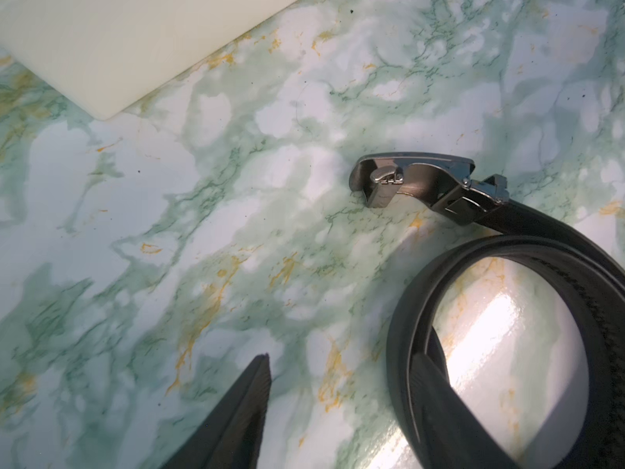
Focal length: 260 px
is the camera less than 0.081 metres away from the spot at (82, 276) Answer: No
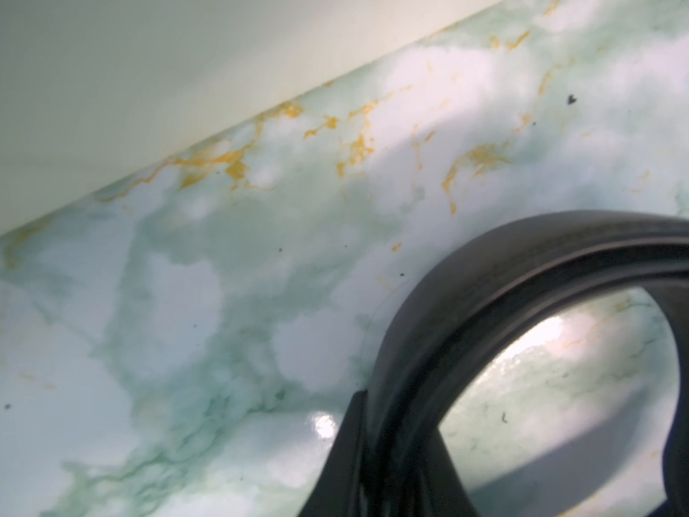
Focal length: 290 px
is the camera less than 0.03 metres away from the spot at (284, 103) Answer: No
